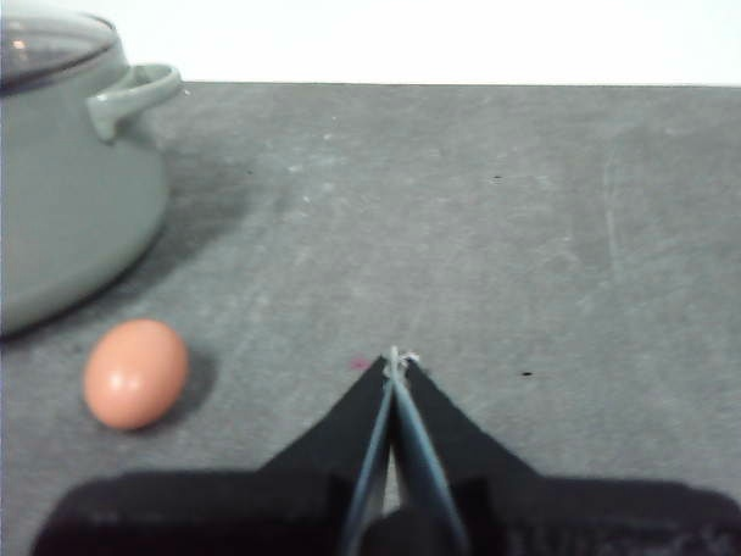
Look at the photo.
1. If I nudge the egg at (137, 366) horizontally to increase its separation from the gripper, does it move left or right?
left
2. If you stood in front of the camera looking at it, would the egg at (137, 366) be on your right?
yes
